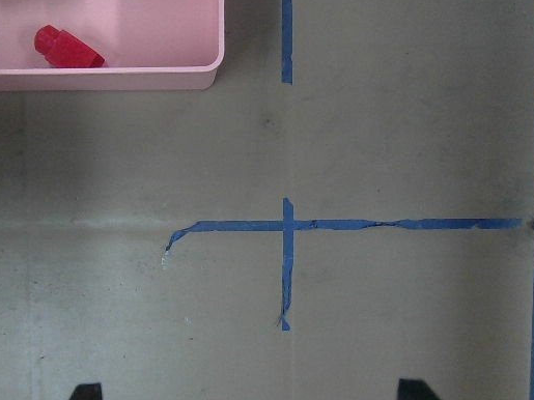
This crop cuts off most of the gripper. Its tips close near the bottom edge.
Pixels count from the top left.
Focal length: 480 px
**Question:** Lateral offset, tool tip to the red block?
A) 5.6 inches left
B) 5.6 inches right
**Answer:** A)

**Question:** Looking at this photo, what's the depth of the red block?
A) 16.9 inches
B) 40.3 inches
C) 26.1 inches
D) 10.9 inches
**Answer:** A)

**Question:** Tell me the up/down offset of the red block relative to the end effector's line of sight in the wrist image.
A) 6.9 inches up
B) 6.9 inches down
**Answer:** A)

